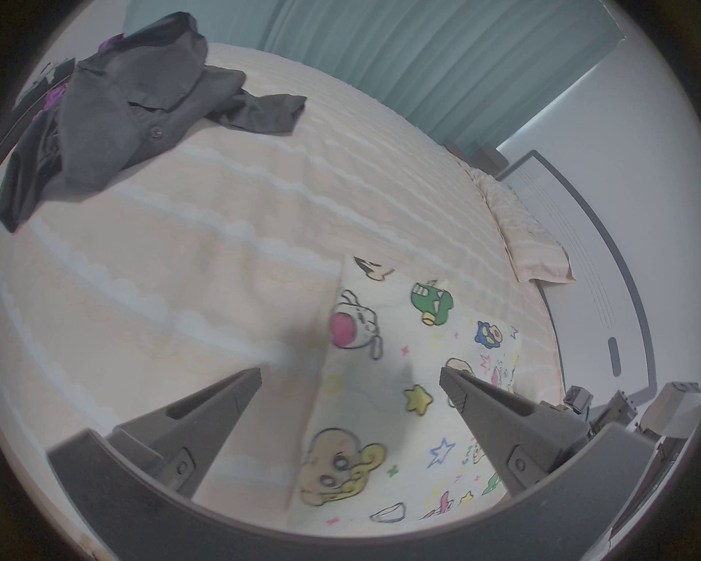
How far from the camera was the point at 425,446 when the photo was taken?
3.47 inches

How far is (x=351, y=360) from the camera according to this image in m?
0.104

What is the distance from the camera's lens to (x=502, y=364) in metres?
0.187

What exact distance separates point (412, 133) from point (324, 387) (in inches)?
36.74

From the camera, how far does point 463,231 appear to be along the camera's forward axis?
0.372m

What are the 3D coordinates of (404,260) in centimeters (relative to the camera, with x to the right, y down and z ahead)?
(6.4, -2.4, 21.8)

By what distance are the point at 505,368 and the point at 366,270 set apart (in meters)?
0.227

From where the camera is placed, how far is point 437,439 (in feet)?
0.306

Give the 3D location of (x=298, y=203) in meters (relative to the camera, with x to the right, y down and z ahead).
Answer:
(-0.052, -0.077, 0.176)

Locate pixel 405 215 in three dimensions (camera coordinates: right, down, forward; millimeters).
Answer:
(81, -97, 266)

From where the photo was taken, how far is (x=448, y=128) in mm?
1065

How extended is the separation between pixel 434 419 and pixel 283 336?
0.378ft

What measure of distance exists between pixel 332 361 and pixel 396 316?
5.6cm

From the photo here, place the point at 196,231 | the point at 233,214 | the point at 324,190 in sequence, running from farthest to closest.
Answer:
1. the point at 324,190
2. the point at 233,214
3. the point at 196,231

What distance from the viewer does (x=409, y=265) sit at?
8.60 inches

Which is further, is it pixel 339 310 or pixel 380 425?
pixel 339 310

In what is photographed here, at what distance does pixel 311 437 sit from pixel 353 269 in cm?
12.2

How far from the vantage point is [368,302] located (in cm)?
13.1

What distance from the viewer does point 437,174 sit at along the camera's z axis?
1.598 ft

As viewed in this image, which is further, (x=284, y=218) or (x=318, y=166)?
(x=318, y=166)

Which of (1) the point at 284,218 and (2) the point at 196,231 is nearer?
(2) the point at 196,231

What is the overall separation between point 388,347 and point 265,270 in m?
0.103

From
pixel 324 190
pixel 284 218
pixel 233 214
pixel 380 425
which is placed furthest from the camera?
pixel 324 190
